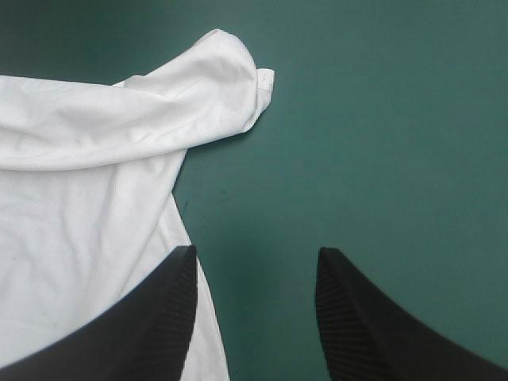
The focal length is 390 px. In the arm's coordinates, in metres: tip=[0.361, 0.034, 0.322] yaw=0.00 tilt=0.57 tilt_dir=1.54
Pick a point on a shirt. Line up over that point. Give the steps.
Shirt: at (230, 78)
Spot straight below the gripper: (246, 261)
Gap right in the picture ≈ -0.020 m
Gap up in the picture ≈ 0.170 m
Picture right, in the arm's axes = (cos(yaw), sin(yaw)) = (cos(0.00), sin(0.00)) = (1.000, 0.000)
Picture up, in the arm's axes = (-sin(yaw), cos(yaw)) = (0.000, 1.000)
Move = gap right × picture right + gap up × picture up = -0.020 × (1.000, 0.000) + 0.170 × (0.000, 1.000) = (-0.020, 0.170) m
Goal = tip + move = (0.361, 0.034) + (-0.020, 0.170) = (0.341, 0.204) m
Distance to move = √((-0.020)² + 0.170²) = 0.171 m
Lined up before the move (within 0.02 m)? 0.171 ≥ 0.02, so no
